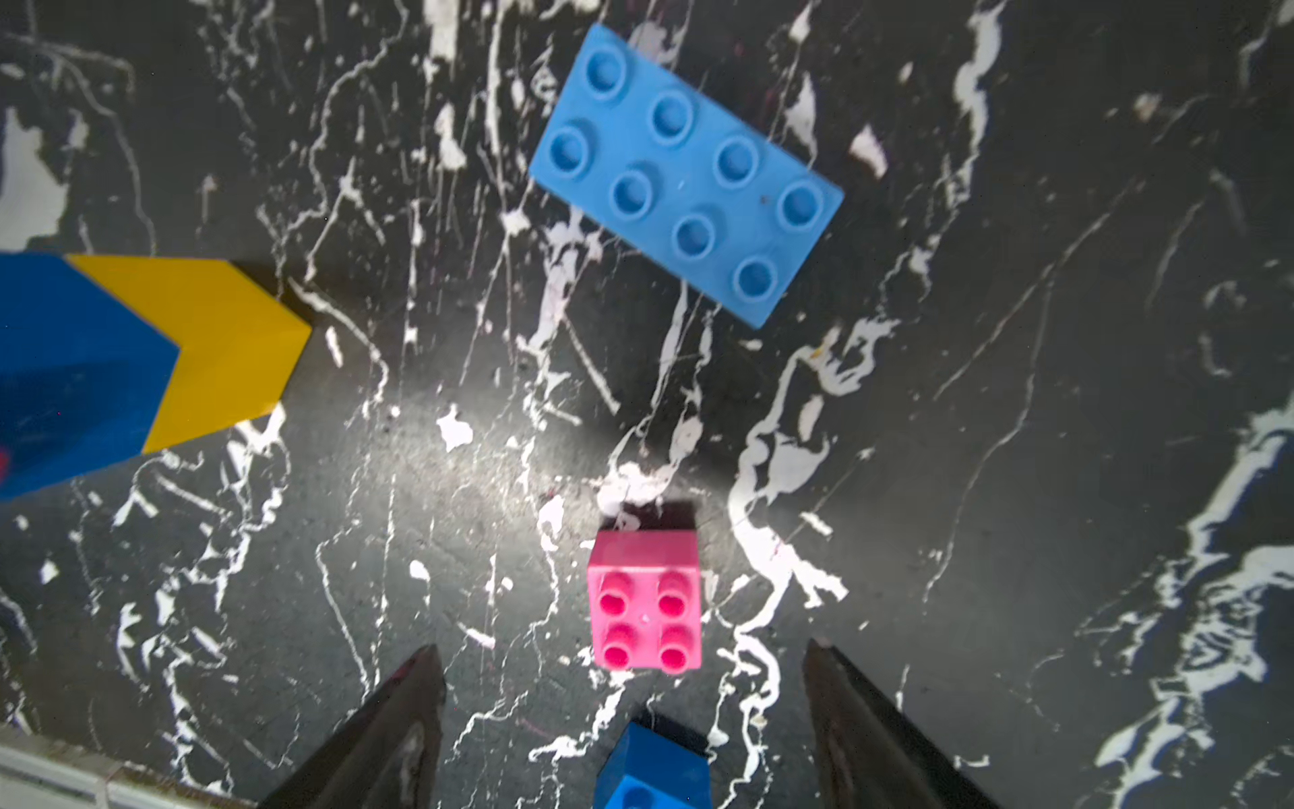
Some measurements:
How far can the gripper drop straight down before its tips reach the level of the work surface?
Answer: ~5.0 centimetres
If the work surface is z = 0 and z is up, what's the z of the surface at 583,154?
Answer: ~2.4 centimetres
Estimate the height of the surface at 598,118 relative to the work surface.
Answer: ~1.9 centimetres
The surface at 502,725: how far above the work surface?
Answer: ~0.0 centimetres
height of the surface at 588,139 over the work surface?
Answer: ~1.9 centimetres
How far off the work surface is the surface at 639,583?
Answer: ~1.9 centimetres
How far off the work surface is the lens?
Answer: ~12.9 centimetres
